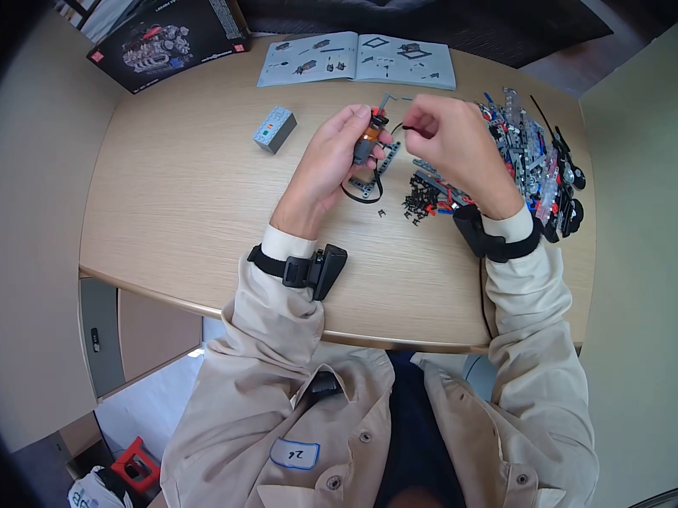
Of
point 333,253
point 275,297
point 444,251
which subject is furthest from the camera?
point 444,251

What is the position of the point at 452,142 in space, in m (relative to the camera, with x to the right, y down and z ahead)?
(0.101, -0.102, 0.204)

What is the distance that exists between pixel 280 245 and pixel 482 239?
0.226m

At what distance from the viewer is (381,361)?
1.289ft

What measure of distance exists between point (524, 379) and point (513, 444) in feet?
0.306

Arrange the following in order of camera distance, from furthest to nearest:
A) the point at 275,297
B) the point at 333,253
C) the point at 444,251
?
1. the point at 444,251
2. the point at 333,253
3. the point at 275,297

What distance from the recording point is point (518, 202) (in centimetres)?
20.1

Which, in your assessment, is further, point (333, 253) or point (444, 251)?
point (444, 251)

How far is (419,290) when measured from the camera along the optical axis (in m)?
0.360

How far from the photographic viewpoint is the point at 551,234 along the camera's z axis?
1.101ft

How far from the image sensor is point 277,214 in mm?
267

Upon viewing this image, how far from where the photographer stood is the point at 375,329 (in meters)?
0.365

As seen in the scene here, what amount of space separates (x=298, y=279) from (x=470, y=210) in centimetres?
21.2

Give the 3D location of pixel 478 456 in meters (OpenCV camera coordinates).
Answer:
(0.128, 0.194, 0.163)

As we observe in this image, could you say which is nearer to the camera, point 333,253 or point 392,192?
point 333,253

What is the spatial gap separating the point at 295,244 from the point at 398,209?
6.42 inches

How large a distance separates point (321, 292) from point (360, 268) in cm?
7.0

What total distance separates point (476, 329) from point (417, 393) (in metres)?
0.135

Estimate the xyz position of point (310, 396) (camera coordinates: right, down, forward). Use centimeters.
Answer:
(-4.3, 19.7, 32.1)

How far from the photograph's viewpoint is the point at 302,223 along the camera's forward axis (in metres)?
0.276

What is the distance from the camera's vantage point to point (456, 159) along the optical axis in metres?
0.209

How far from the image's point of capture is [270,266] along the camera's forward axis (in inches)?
11.14
